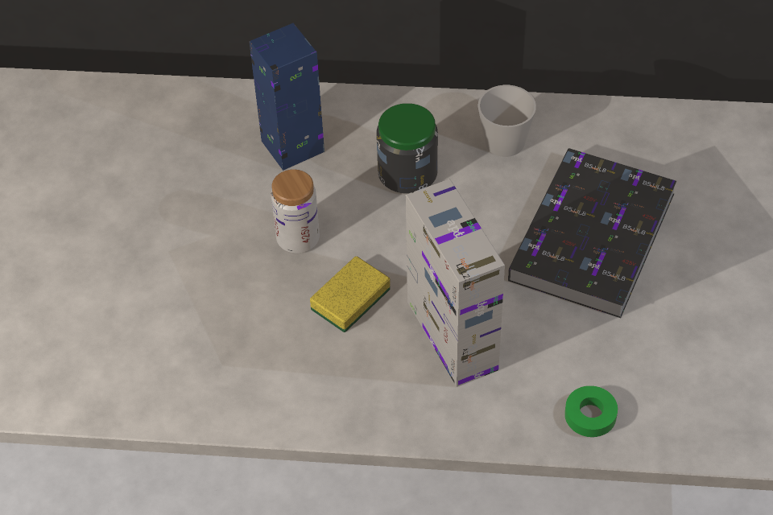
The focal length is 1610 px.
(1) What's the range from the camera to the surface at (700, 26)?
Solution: 8.6 ft
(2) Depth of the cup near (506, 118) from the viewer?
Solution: 8.1 ft
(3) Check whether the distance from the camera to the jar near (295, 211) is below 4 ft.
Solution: Nope
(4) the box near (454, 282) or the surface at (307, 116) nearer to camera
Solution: The box near (454, 282)
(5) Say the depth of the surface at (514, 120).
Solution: 8.0 ft
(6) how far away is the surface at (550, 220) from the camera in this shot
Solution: 7.6 ft
